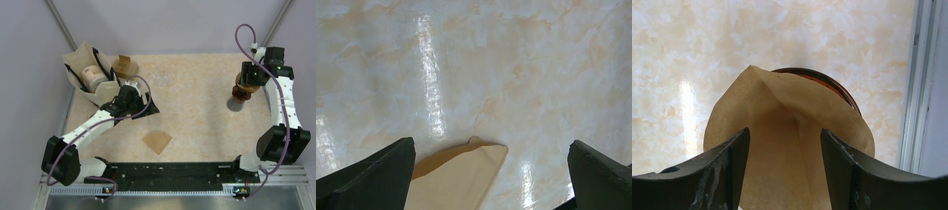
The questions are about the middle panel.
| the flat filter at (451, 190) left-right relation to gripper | left |
